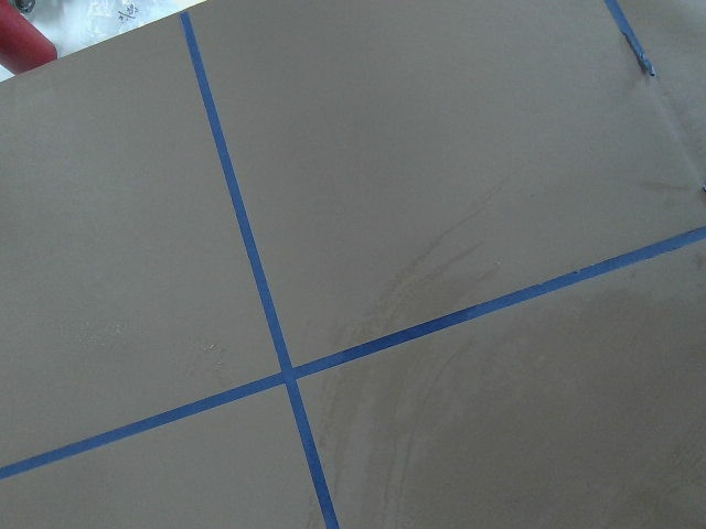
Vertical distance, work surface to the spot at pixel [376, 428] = 0.0 cm
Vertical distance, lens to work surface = 45.4 cm
